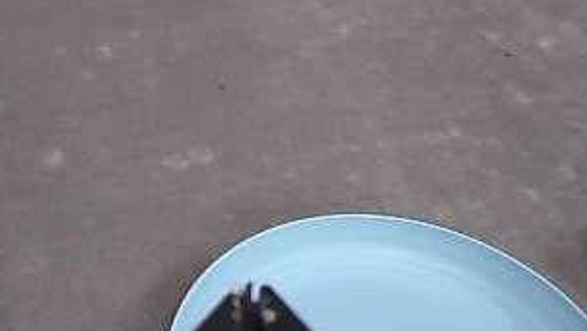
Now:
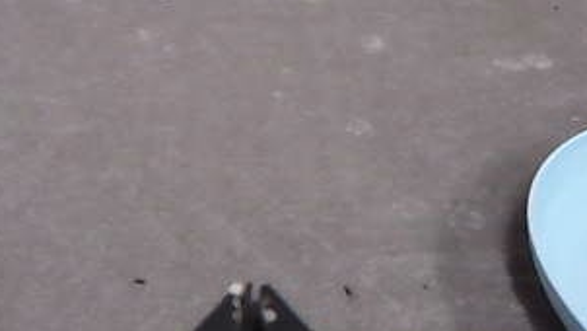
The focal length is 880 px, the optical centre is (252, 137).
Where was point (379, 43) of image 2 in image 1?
[58, 156]
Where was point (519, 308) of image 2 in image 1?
out of view
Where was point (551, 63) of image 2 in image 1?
[212, 155]
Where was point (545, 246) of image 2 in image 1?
out of view
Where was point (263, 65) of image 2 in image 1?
out of view
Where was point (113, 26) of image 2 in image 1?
out of view
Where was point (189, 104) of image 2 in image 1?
out of view
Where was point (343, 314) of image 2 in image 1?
out of view
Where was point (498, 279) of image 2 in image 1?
out of view
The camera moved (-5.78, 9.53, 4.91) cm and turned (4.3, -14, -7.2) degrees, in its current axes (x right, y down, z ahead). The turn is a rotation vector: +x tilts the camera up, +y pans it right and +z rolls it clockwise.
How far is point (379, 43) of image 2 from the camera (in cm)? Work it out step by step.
In image 1: (58, 156)
Lens distortion: small
With the camera's turn undone = (58, 156) rotated by (-4.3, 14, 7.2) degrees = (270, 211)
Parallax in y = 211 - 43 = 168 px
Pixels from centre = 211 - 137 = 74 px
Depth = (focal length · move down - pixels from centre · move ahead) / parallax = (880 · 9.53 - 74 · 4.91) / 168 = (8386.4 - 363.34) / 168 = 8023.06 / 168 = 47.8 cm
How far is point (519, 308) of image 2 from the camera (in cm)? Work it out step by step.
In image 1: out of view, so can't triangulate
Depth by eye ≈ 30.9 cm
